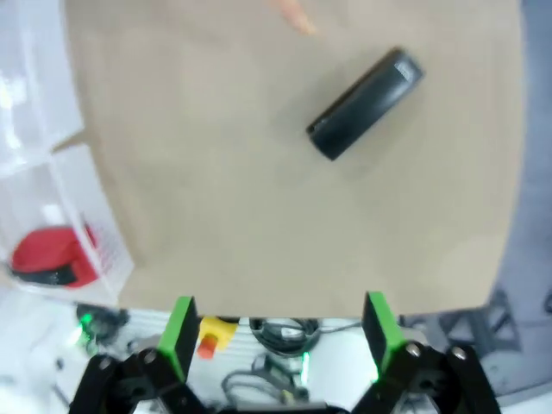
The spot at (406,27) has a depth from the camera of 23 centimeters.
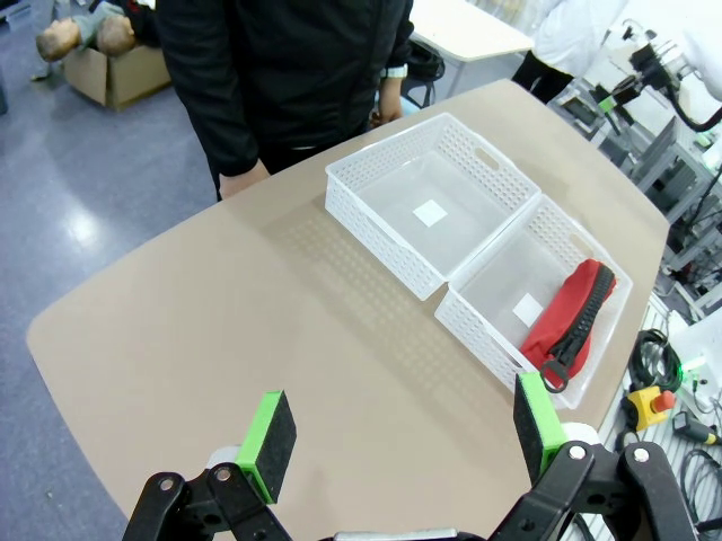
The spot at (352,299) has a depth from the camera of 51 centimeters.
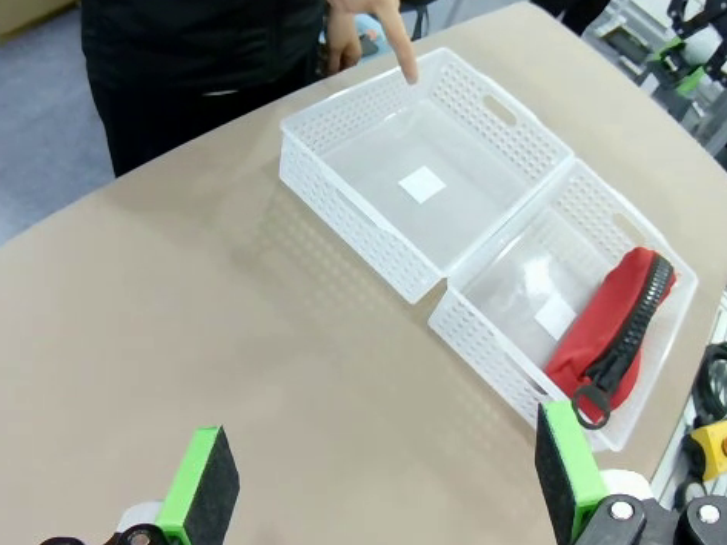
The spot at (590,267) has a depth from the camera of 64 centimeters.
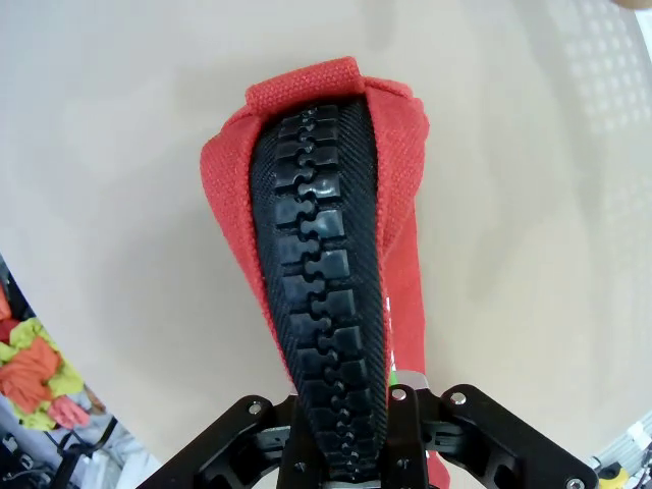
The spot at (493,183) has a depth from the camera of 17 centimeters.
